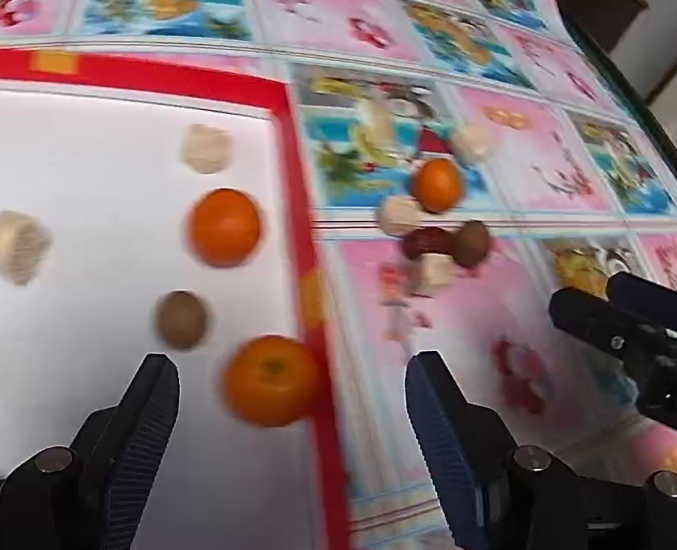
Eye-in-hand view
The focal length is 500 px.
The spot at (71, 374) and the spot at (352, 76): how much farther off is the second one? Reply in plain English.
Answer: About 17 cm further away.
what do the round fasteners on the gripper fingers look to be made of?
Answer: Metal, by the look of it
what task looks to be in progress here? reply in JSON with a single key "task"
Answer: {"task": "picking up or sorting small round items on and beside a white surface"}
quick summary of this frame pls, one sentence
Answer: Black gripper fingers hover over a white surface with a red border, with orange fruits and small brown and pale items on it and on the patterned tablecloth beside it.
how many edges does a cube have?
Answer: A cube has 12 edges.
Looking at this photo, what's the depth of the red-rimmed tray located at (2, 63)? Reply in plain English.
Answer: Around 21 cm.
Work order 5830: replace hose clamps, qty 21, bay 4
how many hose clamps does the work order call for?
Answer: 21 clamps
